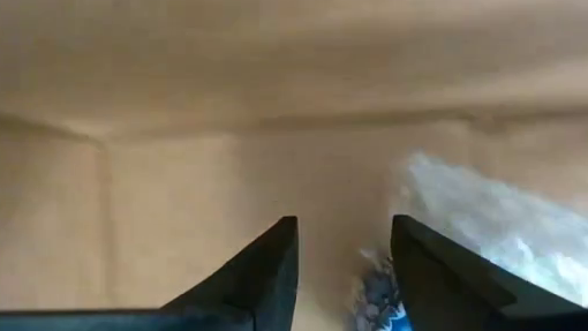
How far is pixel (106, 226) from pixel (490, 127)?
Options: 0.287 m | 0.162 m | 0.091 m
0.162 m
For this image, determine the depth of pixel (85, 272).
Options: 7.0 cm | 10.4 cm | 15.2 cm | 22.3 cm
15.2 cm
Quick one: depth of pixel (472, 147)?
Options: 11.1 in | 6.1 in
6.1 in
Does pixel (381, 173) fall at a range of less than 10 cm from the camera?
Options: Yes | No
No
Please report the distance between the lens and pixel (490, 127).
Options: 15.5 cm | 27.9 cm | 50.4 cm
15.5 cm
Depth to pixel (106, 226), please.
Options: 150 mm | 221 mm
150 mm
